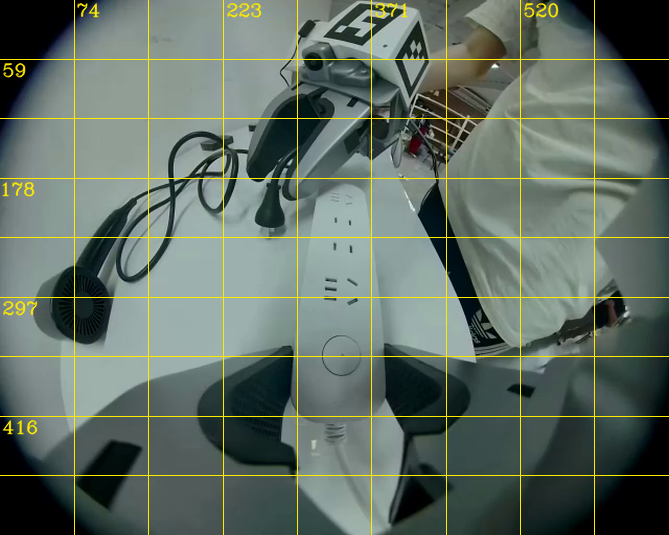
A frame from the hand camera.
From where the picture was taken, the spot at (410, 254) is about 17 centimeters away.
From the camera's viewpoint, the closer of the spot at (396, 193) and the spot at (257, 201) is the spot at (257, 201).
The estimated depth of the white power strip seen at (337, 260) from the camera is 11 centimeters.
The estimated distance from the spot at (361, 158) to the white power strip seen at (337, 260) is 30 centimeters.
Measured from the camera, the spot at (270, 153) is 13 centimeters away.
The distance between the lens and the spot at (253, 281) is 13 centimeters.
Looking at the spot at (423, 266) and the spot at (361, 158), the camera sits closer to the spot at (423, 266).
